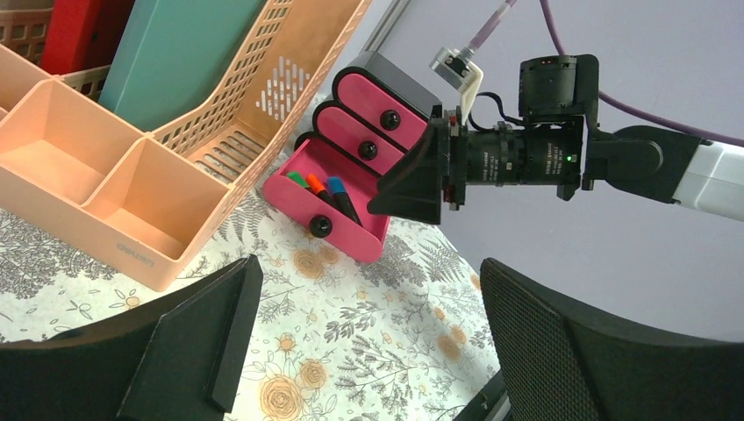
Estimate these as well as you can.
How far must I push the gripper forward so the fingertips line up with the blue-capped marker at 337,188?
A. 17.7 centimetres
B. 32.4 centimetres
B

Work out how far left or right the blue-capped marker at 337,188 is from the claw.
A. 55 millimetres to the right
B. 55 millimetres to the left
B

